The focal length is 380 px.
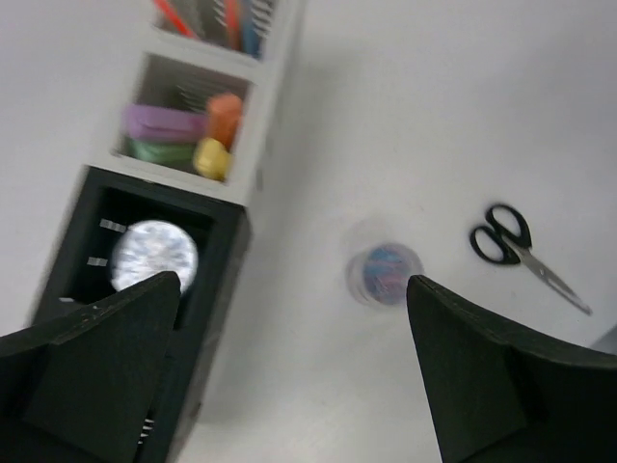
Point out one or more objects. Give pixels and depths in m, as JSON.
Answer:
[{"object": "blue tape roll", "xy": [388, 274], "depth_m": 0.341}, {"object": "containers", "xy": [253, 154], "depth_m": 0.255}]

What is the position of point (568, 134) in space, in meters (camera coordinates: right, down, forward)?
(0.298, -0.116, 0.421)

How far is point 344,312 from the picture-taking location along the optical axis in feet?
1.23

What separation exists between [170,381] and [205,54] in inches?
8.59

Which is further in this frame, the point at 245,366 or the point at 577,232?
the point at 577,232

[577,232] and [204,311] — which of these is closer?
[204,311]

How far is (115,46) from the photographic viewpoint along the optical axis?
384 mm

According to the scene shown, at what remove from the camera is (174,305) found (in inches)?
5.79

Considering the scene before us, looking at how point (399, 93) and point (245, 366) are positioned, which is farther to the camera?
point (399, 93)

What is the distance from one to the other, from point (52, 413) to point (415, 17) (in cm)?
47.9

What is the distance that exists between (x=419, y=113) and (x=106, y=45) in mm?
336

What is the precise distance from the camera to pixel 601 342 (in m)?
0.40

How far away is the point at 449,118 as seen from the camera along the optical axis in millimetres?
410

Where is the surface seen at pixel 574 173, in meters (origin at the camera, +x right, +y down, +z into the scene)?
(0.301, -0.072, 0.416)

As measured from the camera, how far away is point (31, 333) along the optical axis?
8.5cm

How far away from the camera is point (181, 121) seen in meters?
0.26

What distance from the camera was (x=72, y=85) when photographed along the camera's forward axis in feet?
1.23

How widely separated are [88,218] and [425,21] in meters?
0.40
